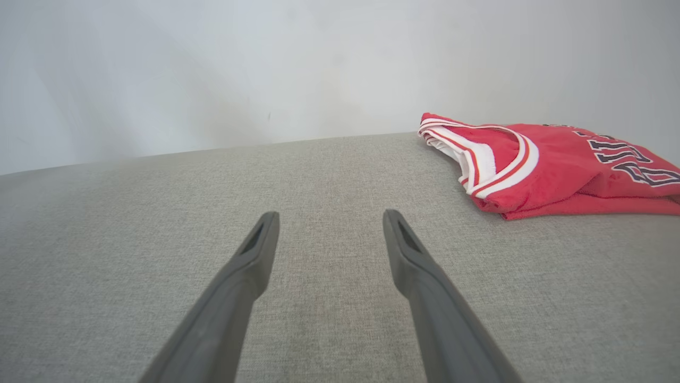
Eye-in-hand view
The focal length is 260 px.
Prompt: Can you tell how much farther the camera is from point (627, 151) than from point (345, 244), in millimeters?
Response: About 40 mm

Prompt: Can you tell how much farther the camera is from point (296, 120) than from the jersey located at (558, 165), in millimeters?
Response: About 323 mm

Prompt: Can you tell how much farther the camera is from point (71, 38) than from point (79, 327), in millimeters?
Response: About 285 mm

